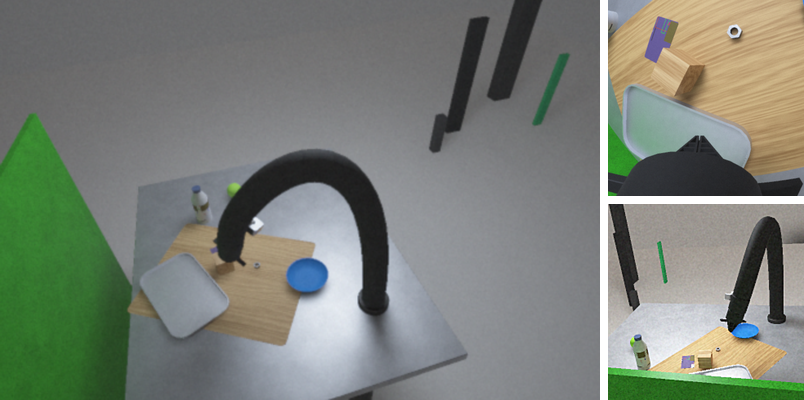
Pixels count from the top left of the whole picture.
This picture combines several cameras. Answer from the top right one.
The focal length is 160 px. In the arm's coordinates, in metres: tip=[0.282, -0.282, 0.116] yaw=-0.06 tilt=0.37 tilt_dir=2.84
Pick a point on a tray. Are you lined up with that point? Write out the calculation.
Tray: pixel (676, 126)
Going straight down, the gripper lands at: (740, 101)
Error right in the image ~ -0.117 m
Error up in the image ~ -0.057 m
Image right, in the arm's axes = (cos(yaw), sin(yaw)) = (cos(-0.06), sin(-0.06)) = (0.998, -0.060)
Image up, in the arm's axes = (-sin(yaw), cos(yaw)) = (0.060, 0.998)
Move = error right * image right + error up * image up = -0.117 * (0.998, -0.060) + (-0.057) * (0.060, 0.998) = (-0.120, -0.050) m
Goal = tip + move = (0.282, -0.282) + (-0.120, -0.050) = (0.162, -0.332) m
Length of the move = sqrt((-0.120)**2 + (-0.050)**2) = 0.130 m
Lined up (within 0.02 m)? 0.130 >= 0.02, so no
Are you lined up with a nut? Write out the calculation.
Nut: pixel (730, 31)
Going straight down, the gripper lands at: (740, 101)
Error right in the image ~ -0.015 m
Error up in the image ~ 0.107 m
Image right, in the arm's axes = (cos(yaw), sin(yaw)) = (cos(-0.06), sin(-0.06)) = (0.998, -0.060)
Image up, in the arm's axes = (-sin(yaw), cos(yaw)) = (0.060, 0.998)
Move = error right * image right + error up * image up = -0.015 * (0.998, -0.060) + 0.107 * (0.060, 0.998) = (-0.009, 0.108) m
Goal = tip + move = (0.282, -0.282) + (-0.009, 0.108) = (0.273, -0.174) m
Length of the move = sqrt((-0.009)**2 + 0.108**2) = 0.108 m
Lined up (within 0.02 m)? 0.108 >= 0.02, so no
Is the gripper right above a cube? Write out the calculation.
Cube: pixel (676, 70)
Going straight down, the gripper lands at: (740, 101)
Error right in the image ~ -0.079 m
Error up in the image ~ 0.048 m
Image right, in the arm's axes = (cos(yaw), sin(yaw)) = (cos(-0.06), sin(-0.06)) = (0.998, -0.060)
Image up, in the arm's axes = (-sin(yaw), cos(yaw)) = (0.060, 0.998)
Move = error right * image right + error up * image up = -0.079 * (0.998, -0.060) + 0.048 * (0.060, 0.998) = (-0.076, 0.053) m
Goal = tip + move = (0.282, -0.282) + (-0.076, 0.053) = (0.206, -0.229) m
Length of the move = sqrt((-0.076)**2 + 0.053**2) = 0.093 m
Lined up (within 0.02 m)? 0.093 >= 0.02, so no
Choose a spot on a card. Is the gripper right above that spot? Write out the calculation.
Card: pixel (660, 37)
Going straight down, the gripper lands at: (740, 101)
Error right in the image ~ -0.151 m
Error up in the image ~ 0.109 m
Image right, in the arm's axes = (cos(yaw), sin(yaw)) = (cos(-0.06), sin(-0.06)) = (0.998, -0.060)
Image up, in the arm's axes = (-sin(yaw), cos(yaw)) = (0.060, 0.998)
Move = error right * image right + error up * image up = -0.151 * (0.998, -0.060) + 0.109 * (0.060, 0.998) = (-0.144, 0.118) m
Goal = tip + move = (0.282, -0.282) + (-0.144, 0.118) = (0.138, -0.164) m
Length of the move = sqrt((-0.144)**2 + 0.118**2) = 0.186 m
Lined up (within 0.02 m)? 0.186 >= 0.02, so no
